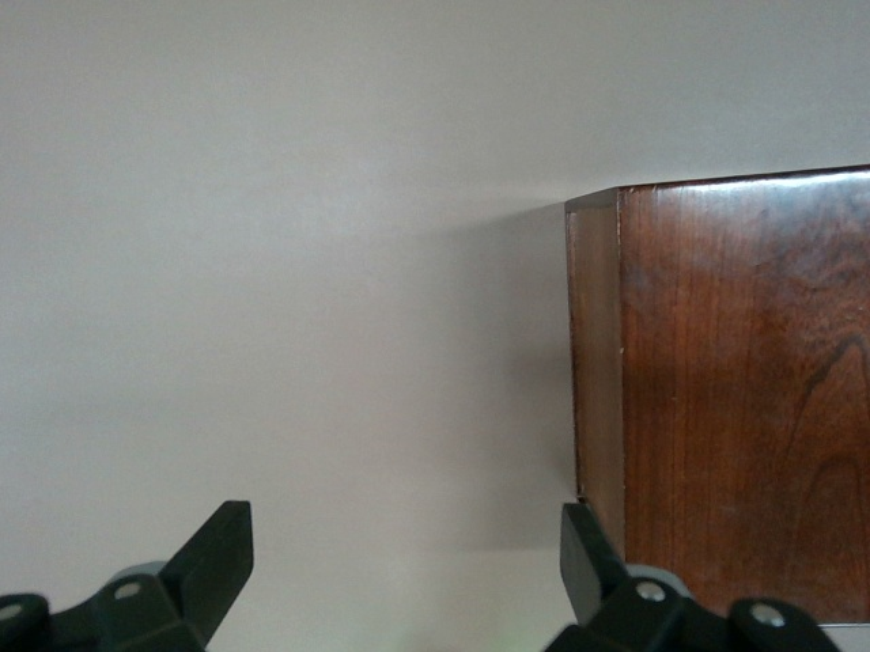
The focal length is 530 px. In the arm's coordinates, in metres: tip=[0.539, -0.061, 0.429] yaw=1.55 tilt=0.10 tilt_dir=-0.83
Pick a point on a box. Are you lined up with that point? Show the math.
Box: at (741, 394)
Going straight down, the gripper lands at: (457, 327)
Error right in the picture: about 0.210 m
Error up in the picture: about -0.019 m
Picture right, in the arm's axes = (cos(yaw), sin(yaw)) = (cos(1.55), sin(1.55)) = (0.021, 1.000)
Picture up, in the arm's axes = (-sin(yaw), cos(yaw)) = (-1.000, 0.021)
Move = error right * picture right + error up * picture up = 0.210 * (0.021, 1.000) + (-0.019) * (-1.000, 0.021) = (0.023, 0.210) m
Goal = tip + move = (0.539, -0.061) + (0.023, 0.210) = (0.562, 0.149) m
Distance to move = sqrt(0.023^2 + 0.210^2) = 0.211 m
Lined up (within 0.02 m)? 0.211 >= 0.02, so no
